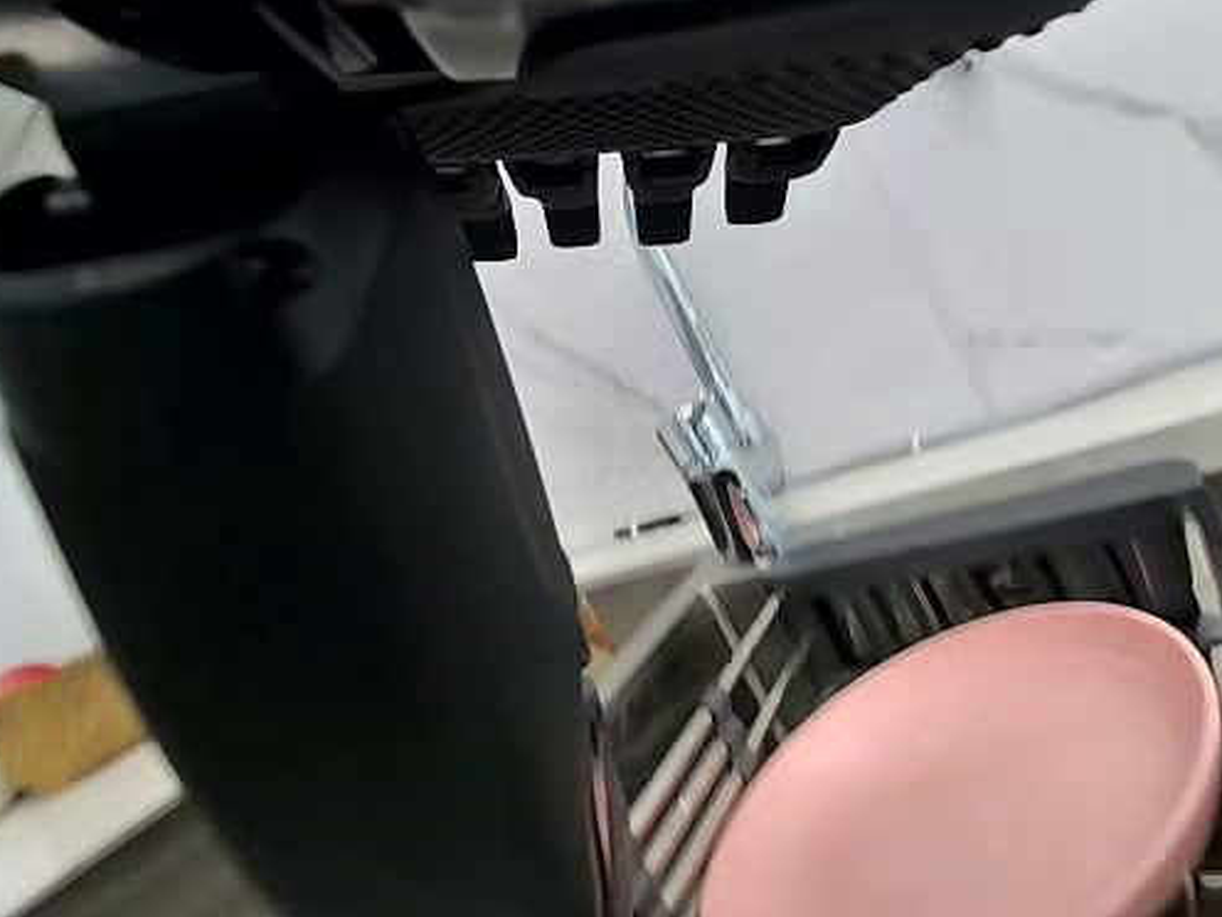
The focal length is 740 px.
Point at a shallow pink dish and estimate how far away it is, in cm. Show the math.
Location: (1016, 780)
Endpoints: (762, 771), (1220, 771)
Size in pixels = 1220 − 762 = 458 px
True size ≈ 17.6 cm
Depth = focal length × true size / size in pixels = 740 × 17.6 / 458 = 28.4 cm
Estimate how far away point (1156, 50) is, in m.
0.380
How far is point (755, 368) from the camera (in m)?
0.534
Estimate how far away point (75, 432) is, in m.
0.045
